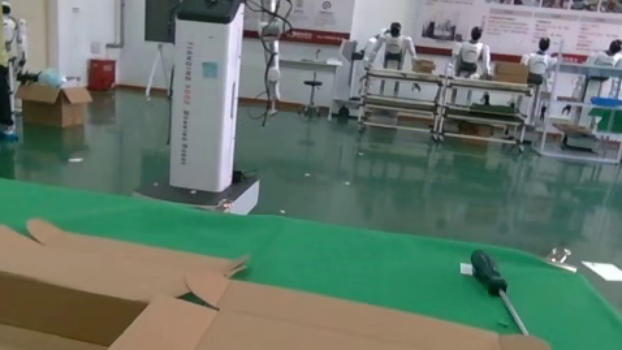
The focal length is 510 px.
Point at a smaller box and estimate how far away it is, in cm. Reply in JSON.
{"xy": [48, 106], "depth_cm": 529.5}
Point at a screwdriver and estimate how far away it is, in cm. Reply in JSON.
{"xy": [486, 271], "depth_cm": 64.6}
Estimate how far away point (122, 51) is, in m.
7.21
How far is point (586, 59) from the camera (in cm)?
620.1
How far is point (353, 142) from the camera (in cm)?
548.8
